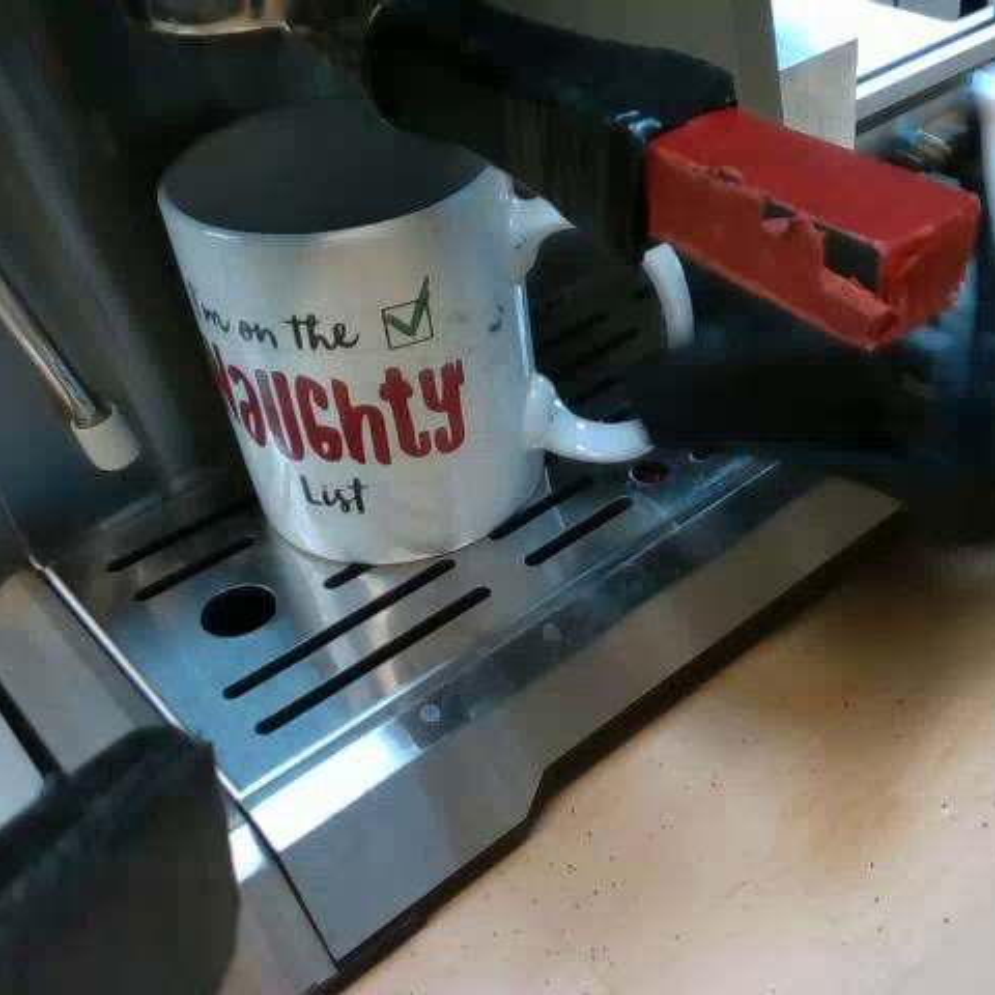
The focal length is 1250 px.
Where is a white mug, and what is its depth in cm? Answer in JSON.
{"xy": [355, 253], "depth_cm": 27.0}
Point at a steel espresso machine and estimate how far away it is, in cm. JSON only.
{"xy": [121, 581], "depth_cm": 33.1}
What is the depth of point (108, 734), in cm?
29.6
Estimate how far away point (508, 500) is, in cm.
33.5
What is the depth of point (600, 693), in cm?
31.9
